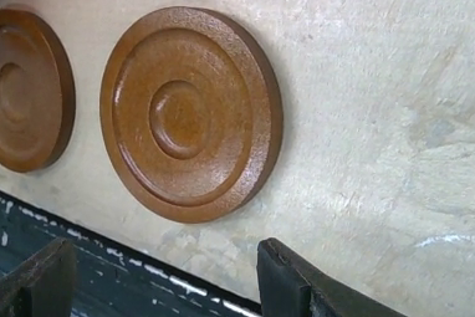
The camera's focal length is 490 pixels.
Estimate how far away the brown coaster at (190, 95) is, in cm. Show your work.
Real span ≈ 10.5 cm
Edge pixels: (191, 9), (191, 221)
Span in pixels = 221 - 9 = 212 px
Depth = focal length × real span / span in pixels = 490 × 10.5 / 212 = 24.3 cm
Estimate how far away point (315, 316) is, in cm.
9.2
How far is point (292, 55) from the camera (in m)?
0.217
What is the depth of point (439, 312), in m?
0.202
